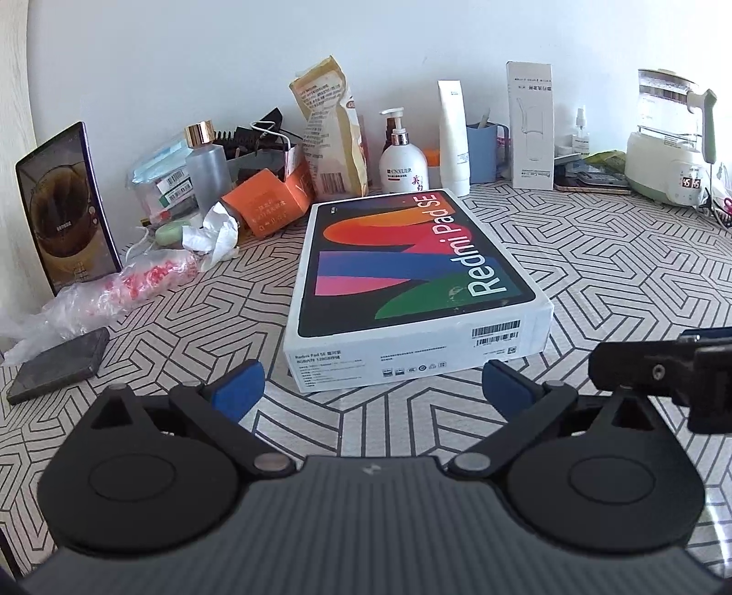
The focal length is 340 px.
- i need the depth for the Redmi Pad SE box at 411,275
- 25.7 centimeters
- i need the depth for the geometric-patterned tabletop at 594,256
- 32.0 centimeters
- i need the depth for the spot at pixel 427,192
- 41.8 centimeters
- i need the depth for the spot at pixel 270,391
- 22.5 centimeters
- i need the depth for the spot at pixel 608,137
- 54.6 centimeters
